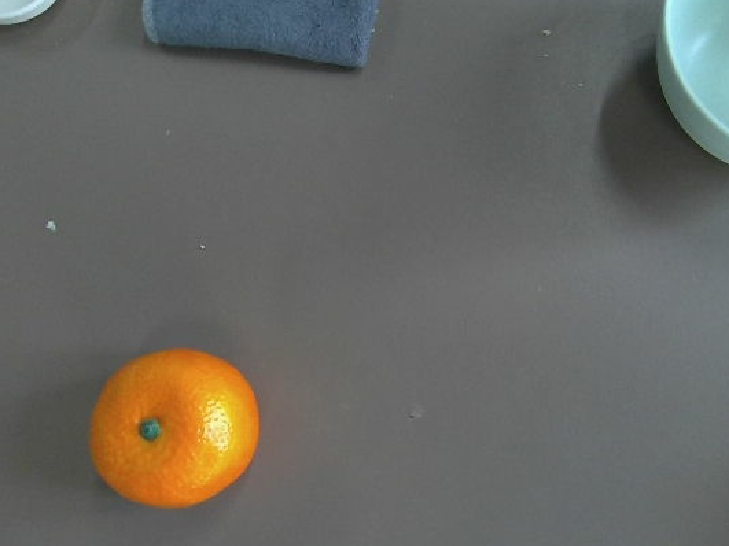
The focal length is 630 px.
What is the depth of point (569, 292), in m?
0.325
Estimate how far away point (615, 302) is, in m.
0.323
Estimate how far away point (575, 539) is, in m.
0.306
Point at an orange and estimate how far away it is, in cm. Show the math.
Pixel: (173, 425)
Edge pixels: (174, 349), (174, 506)
Span in pixels = 506 - 349 = 157 px
Real span: about 6.9 cm
Distance = focal length * real span / span in pixels = 630 * 6.9 / 157 = 27.7 cm
